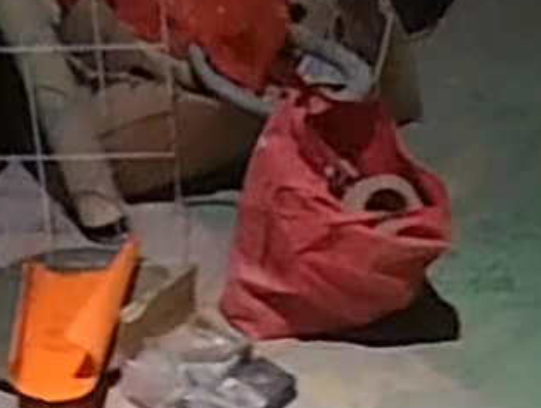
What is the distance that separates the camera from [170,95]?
156.8 centimetres

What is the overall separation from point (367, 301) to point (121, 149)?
40.7 centimetres

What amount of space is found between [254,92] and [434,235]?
371 millimetres

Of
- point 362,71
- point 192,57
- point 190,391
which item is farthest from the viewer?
point 362,71

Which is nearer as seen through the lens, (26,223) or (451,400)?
(451,400)

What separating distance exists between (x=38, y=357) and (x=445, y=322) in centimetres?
51.6

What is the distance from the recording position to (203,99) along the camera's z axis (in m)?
1.58

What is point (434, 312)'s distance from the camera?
1.53 m

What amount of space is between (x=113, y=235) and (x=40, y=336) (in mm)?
282

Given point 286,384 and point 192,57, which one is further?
point 192,57

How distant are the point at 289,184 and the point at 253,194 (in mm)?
45

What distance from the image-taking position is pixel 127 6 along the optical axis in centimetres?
156.2

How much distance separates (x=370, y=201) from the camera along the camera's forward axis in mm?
1416

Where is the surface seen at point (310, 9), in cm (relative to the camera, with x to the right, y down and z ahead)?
(6.5, -31.5, 190.5)

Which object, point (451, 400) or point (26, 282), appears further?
point (26, 282)

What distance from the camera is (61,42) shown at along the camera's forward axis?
157.3 centimetres

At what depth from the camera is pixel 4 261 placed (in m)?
1.64

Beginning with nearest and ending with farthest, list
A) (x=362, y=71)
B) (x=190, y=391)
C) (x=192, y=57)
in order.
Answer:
(x=190, y=391) → (x=192, y=57) → (x=362, y=71)

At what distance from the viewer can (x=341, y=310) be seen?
146.4 cm

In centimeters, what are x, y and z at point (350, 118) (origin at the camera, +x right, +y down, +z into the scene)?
(9.7, -10.4, 142.6)

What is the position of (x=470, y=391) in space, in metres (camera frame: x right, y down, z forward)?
(0.244, 0.228, 1.417)

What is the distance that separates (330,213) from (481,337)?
0.27m

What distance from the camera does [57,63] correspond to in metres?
1.54
